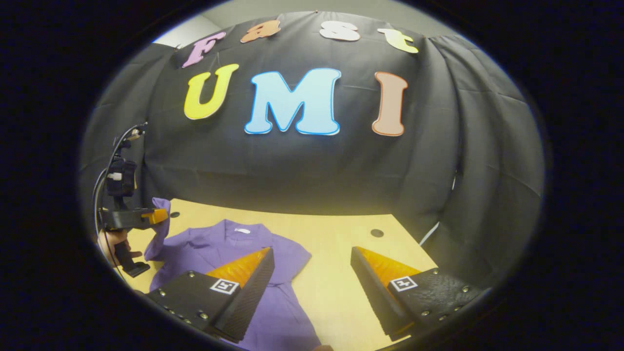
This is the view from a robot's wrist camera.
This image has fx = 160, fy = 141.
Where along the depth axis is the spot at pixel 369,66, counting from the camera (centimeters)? Around 43.3 cm.
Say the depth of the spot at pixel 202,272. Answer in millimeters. 231 mm.
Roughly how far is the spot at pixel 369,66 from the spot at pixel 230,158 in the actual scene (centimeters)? The distance is about 70.8 cm.
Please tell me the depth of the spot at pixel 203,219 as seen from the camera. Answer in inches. 19.8 in.
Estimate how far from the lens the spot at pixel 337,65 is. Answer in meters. 0.444 m from the camera.
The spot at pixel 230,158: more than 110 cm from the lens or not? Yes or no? no
